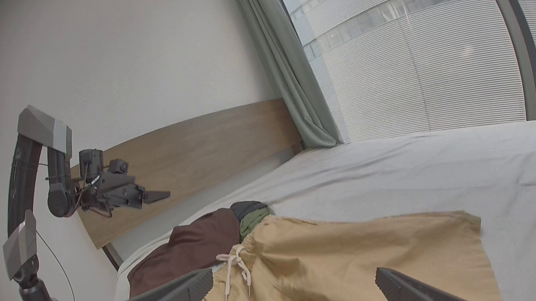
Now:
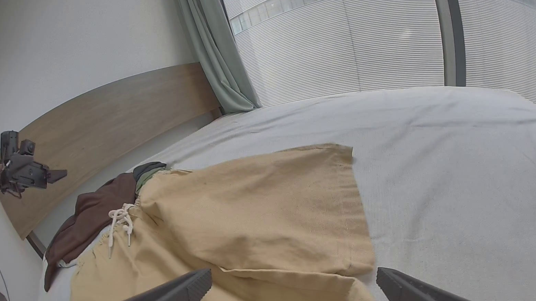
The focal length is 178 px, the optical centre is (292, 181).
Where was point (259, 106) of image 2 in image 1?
[341, 141]
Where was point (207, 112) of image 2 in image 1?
[289, 146]
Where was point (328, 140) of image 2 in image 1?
[450, 203]
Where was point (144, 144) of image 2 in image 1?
[232, 175]
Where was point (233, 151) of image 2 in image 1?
[342, 200]
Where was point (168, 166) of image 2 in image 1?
[270, 207]
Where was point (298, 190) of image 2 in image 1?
[443, 266]
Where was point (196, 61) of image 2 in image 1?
[279, 97]
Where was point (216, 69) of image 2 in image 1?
[300, 106]
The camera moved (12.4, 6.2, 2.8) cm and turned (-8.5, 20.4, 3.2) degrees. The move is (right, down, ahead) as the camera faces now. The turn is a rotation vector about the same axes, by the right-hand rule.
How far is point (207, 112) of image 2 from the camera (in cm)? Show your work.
Same point in image 1: (289, 146)
Lens distortion: too large to triangulate
Depth by eye ≈ 121.0 cm
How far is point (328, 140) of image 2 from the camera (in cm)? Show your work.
Same point in image 1: (450, 203)
Lens distortion: too large to triangulate
Depth by eye ≈ 36.8 cm
